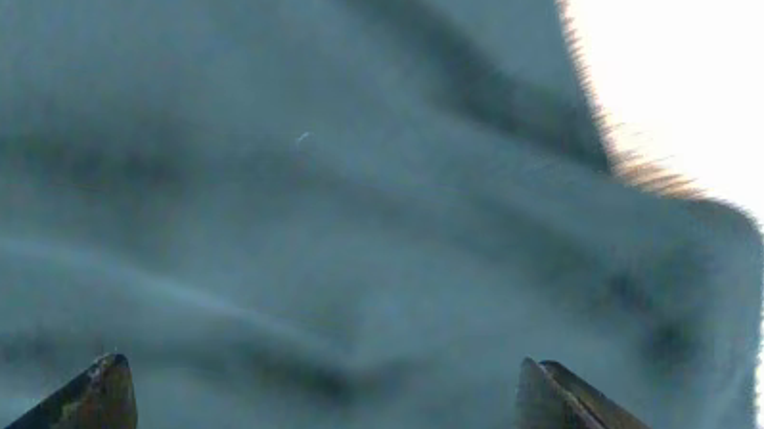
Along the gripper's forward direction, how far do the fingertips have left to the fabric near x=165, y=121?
Approximately 97 millimeters.
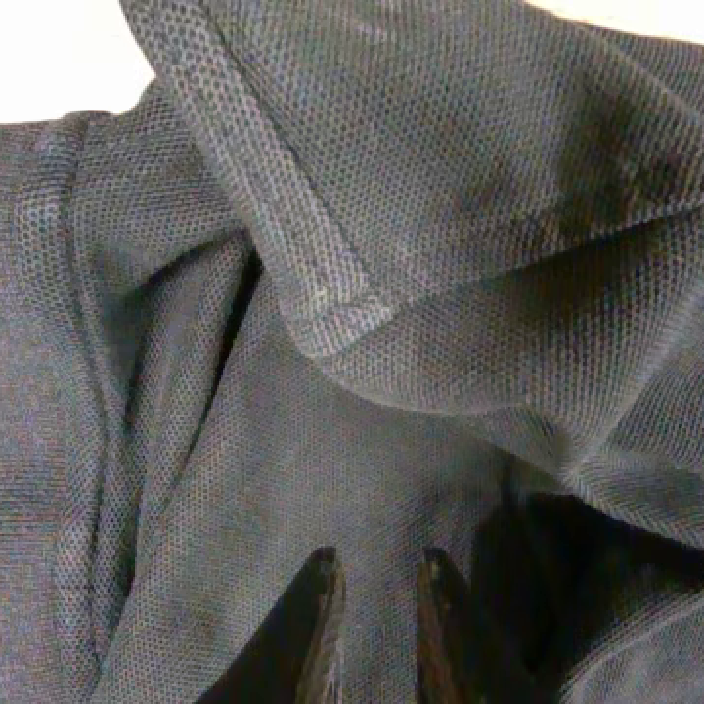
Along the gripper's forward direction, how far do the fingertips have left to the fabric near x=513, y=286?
Approximately 8 millimeters.
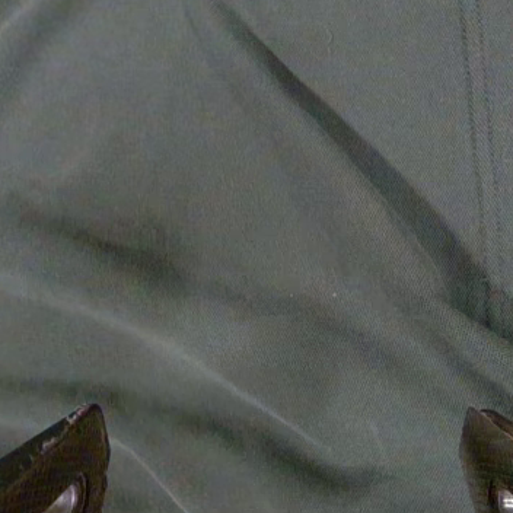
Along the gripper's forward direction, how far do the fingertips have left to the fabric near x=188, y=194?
Approximately 116 millimeters.
